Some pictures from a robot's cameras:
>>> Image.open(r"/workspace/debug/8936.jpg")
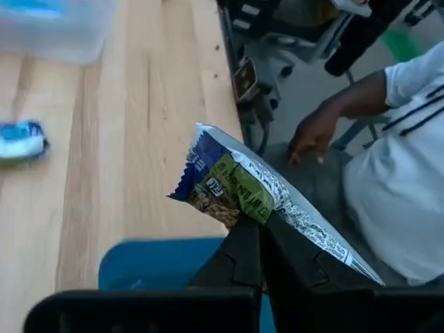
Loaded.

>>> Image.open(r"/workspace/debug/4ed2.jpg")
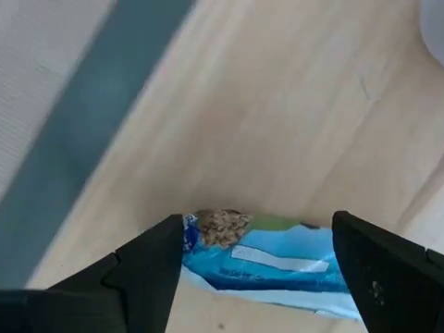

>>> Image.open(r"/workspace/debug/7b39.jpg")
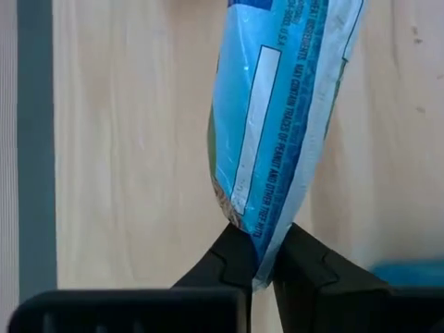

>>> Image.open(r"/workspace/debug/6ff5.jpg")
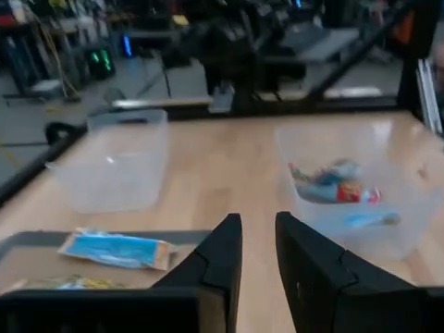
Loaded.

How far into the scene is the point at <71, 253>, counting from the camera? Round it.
About 0.35 m.
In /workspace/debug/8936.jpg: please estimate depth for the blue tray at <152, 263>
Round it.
0.24 m or so.
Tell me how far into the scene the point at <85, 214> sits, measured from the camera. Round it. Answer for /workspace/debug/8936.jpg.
It's 0.26 m away.
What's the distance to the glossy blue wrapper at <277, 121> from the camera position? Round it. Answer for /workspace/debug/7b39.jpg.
Around 0.07 m.
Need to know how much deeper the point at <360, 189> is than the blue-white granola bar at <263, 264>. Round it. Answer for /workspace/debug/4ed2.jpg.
My estimate is 0.02 m.
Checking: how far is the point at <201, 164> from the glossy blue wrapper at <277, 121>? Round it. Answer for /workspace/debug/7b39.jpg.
About 0.15 m apart.
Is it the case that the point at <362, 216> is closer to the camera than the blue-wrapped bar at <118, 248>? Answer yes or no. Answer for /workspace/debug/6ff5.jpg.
yes
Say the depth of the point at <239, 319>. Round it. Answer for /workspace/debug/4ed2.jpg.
Looks like 0.15 m.
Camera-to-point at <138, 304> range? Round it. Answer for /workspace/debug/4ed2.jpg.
Close to 0.07 m.
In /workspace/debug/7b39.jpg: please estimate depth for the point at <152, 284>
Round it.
Maybe 0.21 m.
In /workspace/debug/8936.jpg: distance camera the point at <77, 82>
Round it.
0.31 m from the camera.
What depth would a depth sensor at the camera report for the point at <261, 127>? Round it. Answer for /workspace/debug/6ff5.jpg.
Somewhere near 0.63 m.
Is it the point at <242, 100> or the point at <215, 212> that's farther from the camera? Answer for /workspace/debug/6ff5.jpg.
The point at <242, 100> is deeper.
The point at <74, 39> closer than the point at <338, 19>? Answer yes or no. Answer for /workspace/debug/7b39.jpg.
no
